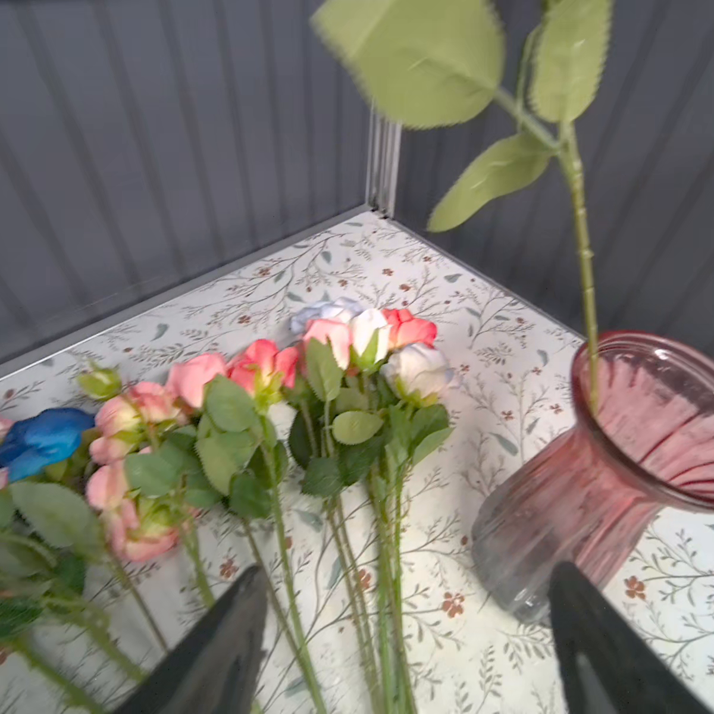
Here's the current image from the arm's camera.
In a left-right mirrored copy of this photo, which side shows the pink ribbed vase, right or left?

Left

If you covered the left half of this photo with your hand, would most of the pink ribbed vase still be visible?

Yes

If the two objects were slid sideways until they lined up along the camera's line of sight, which would block the other from view, the white rose at (417, 370) or the pink ribbed vase?

The pink ribbed vase

Within the frame, could more equal-width items be lined up side by side to the left of the pink rose at (195, 373) than to its right?

No

To bring the pink rose at (195, 373) to the middle of the view, should the viewport pan right or left?

Left

